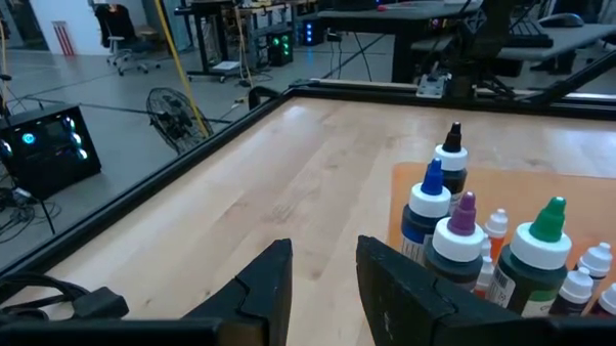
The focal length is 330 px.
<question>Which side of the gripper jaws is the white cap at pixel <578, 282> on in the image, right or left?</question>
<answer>Right.</answer>
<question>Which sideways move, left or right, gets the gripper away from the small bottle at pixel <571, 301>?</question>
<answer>Left.</answer>
